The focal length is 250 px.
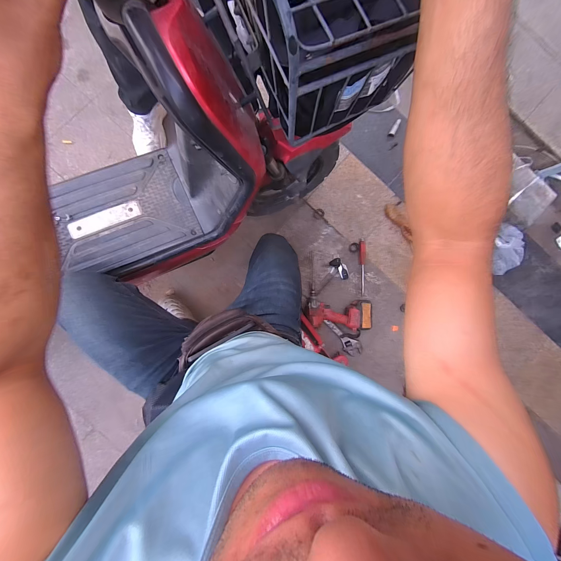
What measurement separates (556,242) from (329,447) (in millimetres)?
1557

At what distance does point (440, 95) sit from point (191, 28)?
0.286m

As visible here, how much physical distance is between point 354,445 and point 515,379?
54.02 inches

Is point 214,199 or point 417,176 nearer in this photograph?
point 417,176

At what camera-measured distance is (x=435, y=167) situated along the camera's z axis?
25.6 centimetres

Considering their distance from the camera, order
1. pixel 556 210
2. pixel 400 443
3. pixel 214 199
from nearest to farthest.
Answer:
pixel 400 443 → pixel 214 199 → pixel 556 210

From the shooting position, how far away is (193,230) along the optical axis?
0.662 metres

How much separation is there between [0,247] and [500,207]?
46.5cm

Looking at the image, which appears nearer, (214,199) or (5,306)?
(5,306)

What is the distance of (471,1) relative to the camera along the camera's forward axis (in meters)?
0.184

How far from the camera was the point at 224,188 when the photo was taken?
1.802ft

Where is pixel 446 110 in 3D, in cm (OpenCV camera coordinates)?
(15.3, -15.7, 22.7)

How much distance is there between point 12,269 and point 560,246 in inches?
70.01

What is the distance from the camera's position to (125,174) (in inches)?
25.37

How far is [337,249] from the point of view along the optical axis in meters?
1.039

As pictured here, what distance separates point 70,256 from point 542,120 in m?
1.698

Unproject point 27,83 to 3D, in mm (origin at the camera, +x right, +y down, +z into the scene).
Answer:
(-181, -141, 176)

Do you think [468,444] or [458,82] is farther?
[458,82]

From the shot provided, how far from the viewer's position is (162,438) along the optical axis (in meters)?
0.260

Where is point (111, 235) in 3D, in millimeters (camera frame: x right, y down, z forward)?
(-431, -114, 624)

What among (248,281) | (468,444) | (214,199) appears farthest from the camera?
(248,281)

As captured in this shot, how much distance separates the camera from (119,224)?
0.628 metres

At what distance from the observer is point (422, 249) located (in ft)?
1.007
